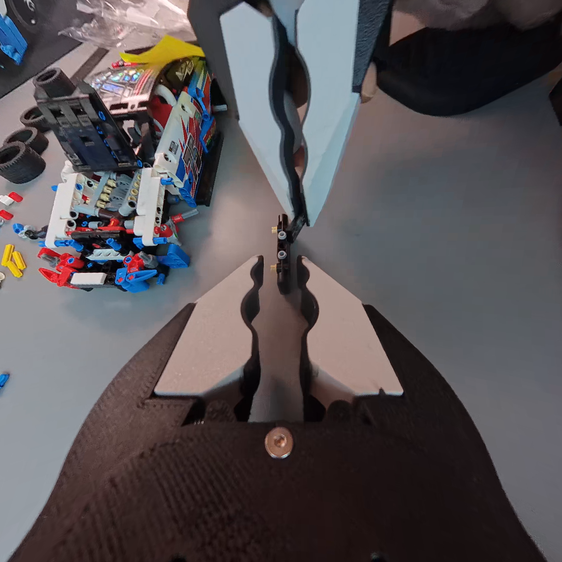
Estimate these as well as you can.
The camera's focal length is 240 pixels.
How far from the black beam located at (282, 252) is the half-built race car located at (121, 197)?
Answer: approx. 14.5 centimetres
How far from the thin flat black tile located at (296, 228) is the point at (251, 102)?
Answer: approx. 6.7 centimetres
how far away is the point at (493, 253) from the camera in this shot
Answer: approx. 16.8 centimetres
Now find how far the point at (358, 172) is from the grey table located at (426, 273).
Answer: approx. 11.0 centimetres
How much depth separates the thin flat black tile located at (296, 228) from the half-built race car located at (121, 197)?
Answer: approx. 4.7 centimetres
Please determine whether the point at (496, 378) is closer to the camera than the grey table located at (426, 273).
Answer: yes
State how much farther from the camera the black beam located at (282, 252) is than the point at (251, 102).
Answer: approx. 3.5 centimetres
